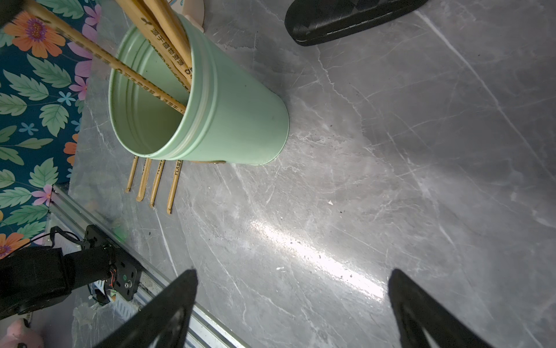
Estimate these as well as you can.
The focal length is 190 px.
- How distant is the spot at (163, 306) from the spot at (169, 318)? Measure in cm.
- That's roughly 0.9 centimetres.
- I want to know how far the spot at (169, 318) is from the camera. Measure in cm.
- Approximately 8.3 centimetres.
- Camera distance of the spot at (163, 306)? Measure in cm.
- I'd say 7.8 centimetres.
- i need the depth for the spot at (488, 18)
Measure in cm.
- It's roughly 19.2 centimetres from the lens.
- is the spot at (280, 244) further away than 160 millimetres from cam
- Yes
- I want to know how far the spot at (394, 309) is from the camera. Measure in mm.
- The spot at (394, 309) sits about 86 millimetres away.
